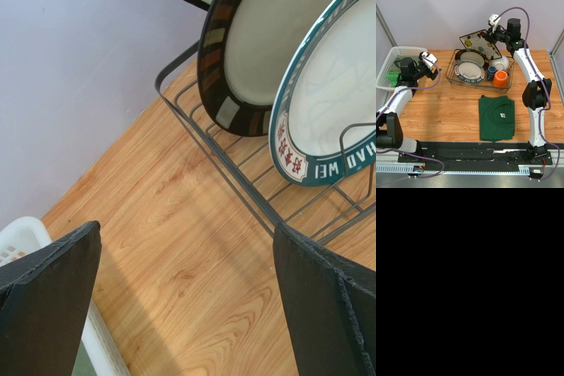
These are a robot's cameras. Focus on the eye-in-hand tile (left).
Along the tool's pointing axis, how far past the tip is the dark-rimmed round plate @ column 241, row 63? approx. 207 mm
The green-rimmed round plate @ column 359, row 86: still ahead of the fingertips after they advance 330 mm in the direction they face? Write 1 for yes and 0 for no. 0
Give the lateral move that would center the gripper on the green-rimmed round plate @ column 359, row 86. 141 mm to the right
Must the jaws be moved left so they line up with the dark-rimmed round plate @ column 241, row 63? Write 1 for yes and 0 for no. 0
